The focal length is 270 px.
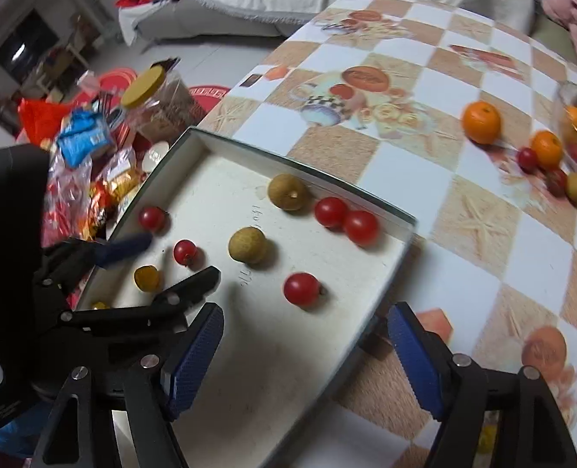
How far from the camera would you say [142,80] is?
1.336 feet

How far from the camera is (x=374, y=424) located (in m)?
0.135

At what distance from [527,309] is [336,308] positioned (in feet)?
0.472

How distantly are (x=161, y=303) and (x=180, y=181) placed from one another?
148 millimetres

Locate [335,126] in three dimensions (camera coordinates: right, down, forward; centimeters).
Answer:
(4.1, -9.6, 22.2)

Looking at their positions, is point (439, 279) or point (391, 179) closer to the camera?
point (439, 279)

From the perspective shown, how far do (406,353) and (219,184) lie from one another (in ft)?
0.638

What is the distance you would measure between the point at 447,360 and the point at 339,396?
0.104 m

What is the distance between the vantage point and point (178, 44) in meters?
1.651

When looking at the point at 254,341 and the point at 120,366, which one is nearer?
the point at 120,366

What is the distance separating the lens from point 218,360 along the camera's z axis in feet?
0.560

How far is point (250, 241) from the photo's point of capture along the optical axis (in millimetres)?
172

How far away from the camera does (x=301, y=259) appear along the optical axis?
183mm

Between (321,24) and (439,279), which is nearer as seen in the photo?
(439,279)

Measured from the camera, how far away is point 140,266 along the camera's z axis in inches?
8.65

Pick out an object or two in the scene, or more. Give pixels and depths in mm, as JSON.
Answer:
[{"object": "checkered counter", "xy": [463, 253], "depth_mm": 157}, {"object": "white tray", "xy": [207, 149], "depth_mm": 245}]

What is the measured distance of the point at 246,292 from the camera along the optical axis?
0.184 meters

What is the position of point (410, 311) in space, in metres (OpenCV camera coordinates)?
(0.051, 0.033, 0.101)
